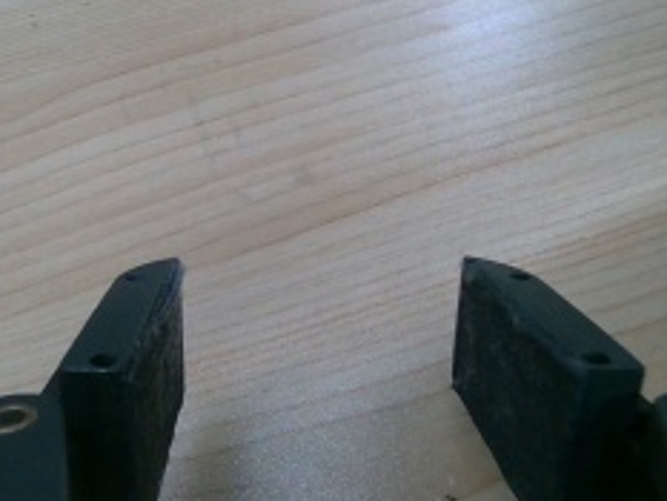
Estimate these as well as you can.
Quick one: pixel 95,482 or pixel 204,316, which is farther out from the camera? Pixel 204,316
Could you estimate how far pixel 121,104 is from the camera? Around 6.9 inches
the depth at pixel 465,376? Around 4.7 inches
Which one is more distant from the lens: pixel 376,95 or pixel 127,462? Pixel 376,95
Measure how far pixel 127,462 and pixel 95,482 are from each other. Around 0.2 inches
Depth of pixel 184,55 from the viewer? Around 7.4 inches
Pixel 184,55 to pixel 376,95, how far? Around 2.4 inches
